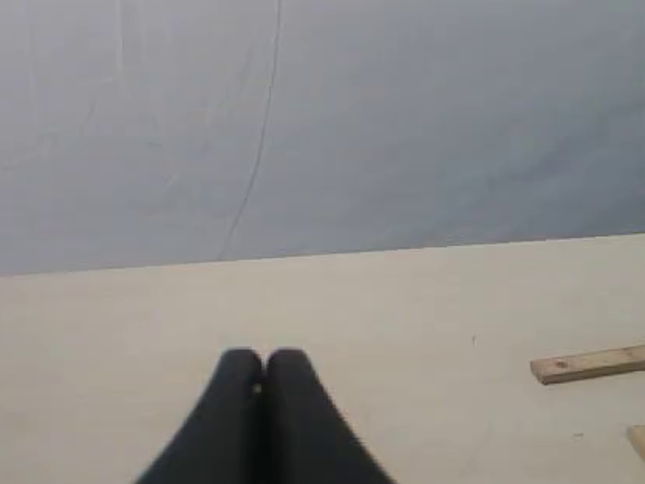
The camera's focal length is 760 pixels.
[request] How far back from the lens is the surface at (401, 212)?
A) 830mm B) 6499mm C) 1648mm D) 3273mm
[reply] A
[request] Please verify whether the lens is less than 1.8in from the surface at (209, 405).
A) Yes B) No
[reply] B
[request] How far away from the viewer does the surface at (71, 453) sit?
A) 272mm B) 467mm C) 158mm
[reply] B
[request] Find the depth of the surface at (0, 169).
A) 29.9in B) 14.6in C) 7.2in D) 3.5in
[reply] A
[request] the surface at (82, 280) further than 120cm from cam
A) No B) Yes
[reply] A
